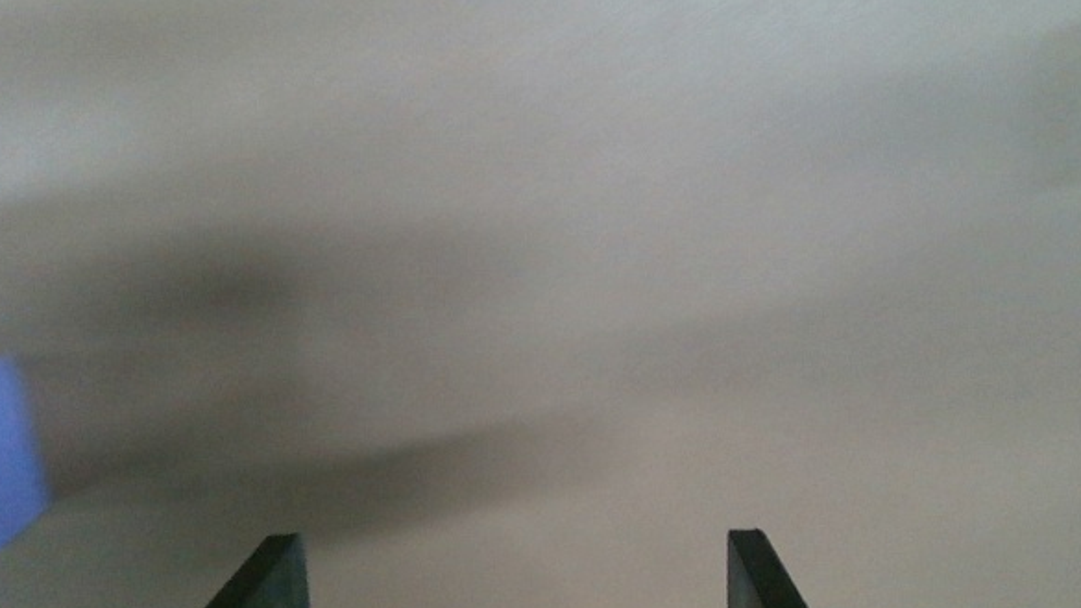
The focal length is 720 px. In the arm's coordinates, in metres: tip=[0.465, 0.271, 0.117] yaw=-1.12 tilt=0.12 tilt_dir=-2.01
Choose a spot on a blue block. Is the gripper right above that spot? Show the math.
Blue block: at (12, 498)
Where the gripper would land: (514, 369)
Offset right in the picture ≈ -0.181 m
Offset up in the picture ≈ -0.034 m
Picture right, in the arm's axes = (cos(yaw), sin(yaw)) = (cos(-1.12), sin(-1.12)) = (0.436, -0.900)
Picture up, in the arm's axes = (-sin(yaw), cos(yaw)) = (0.900, 0.436)
Move = offset right * picture right + offset up * picture up = -0.181 * (0.436, -0.900) + (-0.034) * (0.900, 0.436) = (-0.110, 0.148) m
Goal = tip + move = (0.465, 0.271) + (-0.110, 0.148) = (0.355, 0.419) m
Distance to move = sqrt((-0.110)^2 + 0.148^2) = 0.184 m
Lined up (within 0.02 m)? 0.184 >= 0.02, so no
